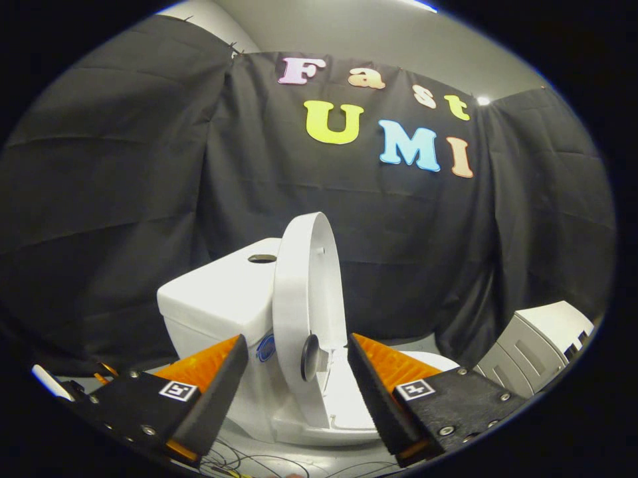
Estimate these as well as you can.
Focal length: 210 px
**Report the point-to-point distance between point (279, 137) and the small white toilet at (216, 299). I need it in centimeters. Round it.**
~99 centimeters

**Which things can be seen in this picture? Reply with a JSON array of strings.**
["white toilet", "black curtains", "colourful letters", "gripper fingers", "black-and-white square markers", "white drawer-like unit", "cables"]

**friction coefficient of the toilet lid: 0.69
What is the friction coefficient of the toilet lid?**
The toilet lid's friction coefficient is 0.69.

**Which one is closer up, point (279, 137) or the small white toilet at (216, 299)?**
the small white toilet at (216, 299)

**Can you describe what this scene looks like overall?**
A white toilet with its lid raised stands in front of black curtains, seen through a round wide-angle view. Colourful letters on the curtain spell "Fast UMI", and two gripper fingers with orange parts reach in from the bottom. A white unit that looks like a set of drawers stands off to the right.

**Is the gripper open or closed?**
Open

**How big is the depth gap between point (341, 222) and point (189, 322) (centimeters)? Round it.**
My estimate is 87 centimeters.

